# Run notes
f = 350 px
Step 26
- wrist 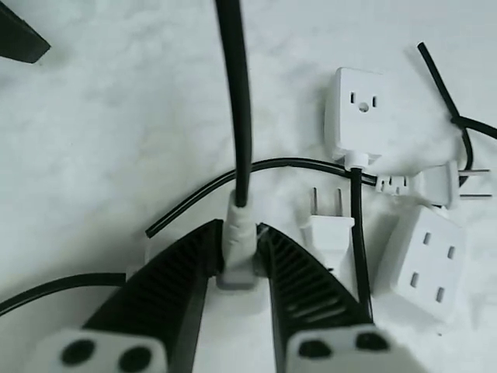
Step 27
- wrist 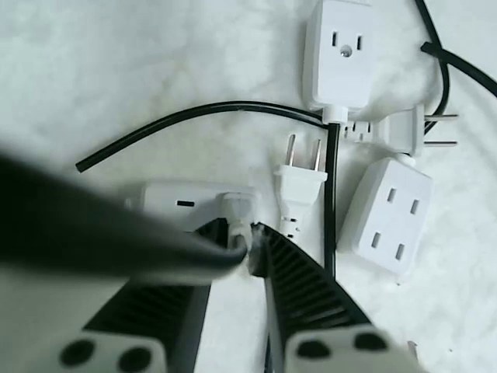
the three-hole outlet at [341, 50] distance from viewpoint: 15.0 centimetres
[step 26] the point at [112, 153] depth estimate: 17.6 centimetres
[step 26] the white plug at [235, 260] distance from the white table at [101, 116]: 11.2 centimetres
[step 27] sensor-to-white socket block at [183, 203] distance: 14.3 centimetres
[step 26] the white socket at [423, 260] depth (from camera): 15.7 centimetres
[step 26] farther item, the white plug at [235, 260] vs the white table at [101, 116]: The white table
